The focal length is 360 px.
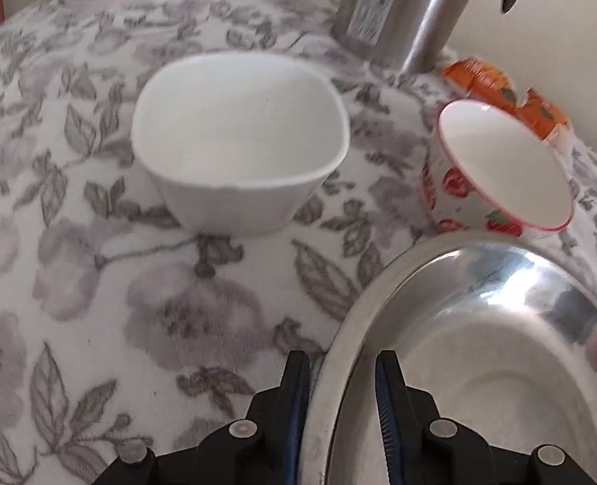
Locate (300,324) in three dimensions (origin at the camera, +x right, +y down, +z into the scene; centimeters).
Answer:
(0.1, 4.2, 18.3)

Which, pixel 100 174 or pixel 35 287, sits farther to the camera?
pixel 100 174

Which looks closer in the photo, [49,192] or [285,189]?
[285,189]

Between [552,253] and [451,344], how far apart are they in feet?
0.56

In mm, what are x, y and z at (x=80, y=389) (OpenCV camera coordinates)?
(-112, 70, 145)

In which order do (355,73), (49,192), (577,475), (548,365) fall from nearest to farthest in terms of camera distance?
(577,475)
(548,365)
(49,192)
(355,73)

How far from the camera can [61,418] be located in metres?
0.14

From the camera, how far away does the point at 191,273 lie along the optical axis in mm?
188

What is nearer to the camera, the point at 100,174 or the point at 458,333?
the point at 458,333

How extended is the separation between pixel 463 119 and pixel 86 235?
0.866 ft

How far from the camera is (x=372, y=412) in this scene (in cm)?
12.3

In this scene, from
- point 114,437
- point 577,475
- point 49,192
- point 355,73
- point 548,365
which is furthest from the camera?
point 355,73

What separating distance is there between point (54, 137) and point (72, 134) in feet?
0.06

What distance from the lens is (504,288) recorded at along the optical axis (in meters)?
0.17

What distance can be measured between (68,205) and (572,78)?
589 mm

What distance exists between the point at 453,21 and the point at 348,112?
0.18m

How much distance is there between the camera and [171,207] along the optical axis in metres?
0.18

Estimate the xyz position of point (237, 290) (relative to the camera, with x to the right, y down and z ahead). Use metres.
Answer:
(-0.032, 0.025, 0.188)

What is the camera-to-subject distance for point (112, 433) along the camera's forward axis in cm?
13.8

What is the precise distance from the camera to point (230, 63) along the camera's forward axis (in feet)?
0.65

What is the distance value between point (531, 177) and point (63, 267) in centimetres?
32.2

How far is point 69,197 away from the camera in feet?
0.65

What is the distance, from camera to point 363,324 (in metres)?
0.11
